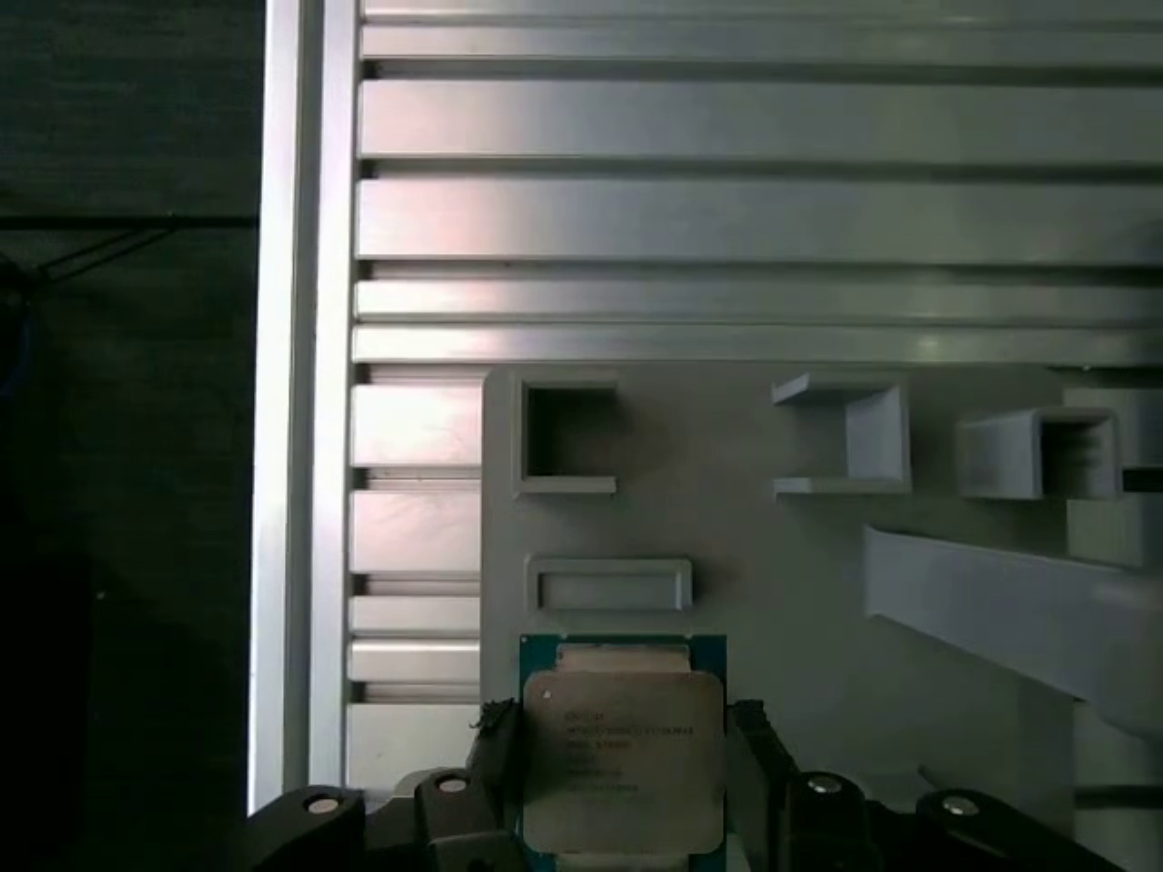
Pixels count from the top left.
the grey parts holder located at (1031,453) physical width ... 2.8cm
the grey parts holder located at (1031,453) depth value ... 22.7cm
